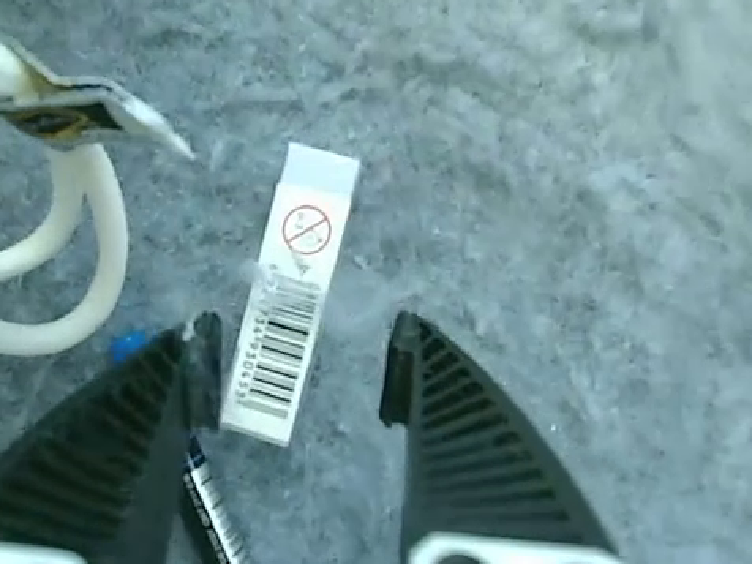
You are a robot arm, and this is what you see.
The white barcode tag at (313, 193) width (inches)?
I'd put it at 0.6in.

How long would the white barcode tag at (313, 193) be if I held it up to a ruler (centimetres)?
Estimated 6.0cm.

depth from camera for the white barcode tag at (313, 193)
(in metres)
The white barcode tag at (313, 193) sits about 0.143m away.

